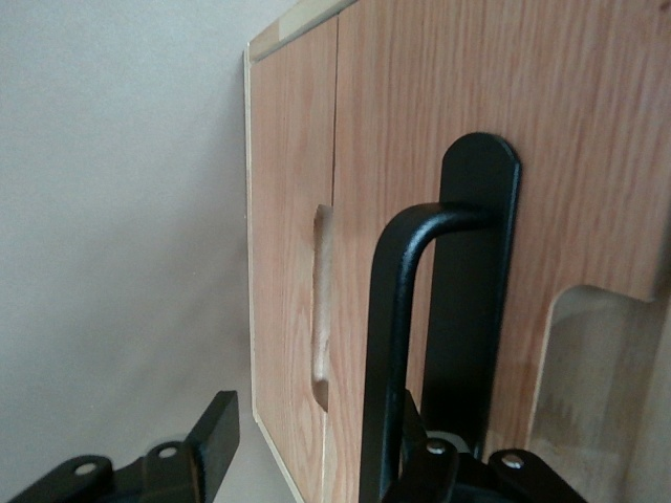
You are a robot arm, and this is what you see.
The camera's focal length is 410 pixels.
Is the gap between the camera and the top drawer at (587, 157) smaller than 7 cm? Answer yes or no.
No
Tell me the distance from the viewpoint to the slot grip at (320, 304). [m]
I'd say 0.242 m.
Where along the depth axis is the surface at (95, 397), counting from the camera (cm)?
Close to 33.0 cm.
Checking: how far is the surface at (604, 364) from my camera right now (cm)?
Somewhere near 9.9 cm.
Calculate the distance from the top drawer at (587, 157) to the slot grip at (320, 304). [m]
I get 0.170 m.
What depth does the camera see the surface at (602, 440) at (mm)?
Close to 100 mm.
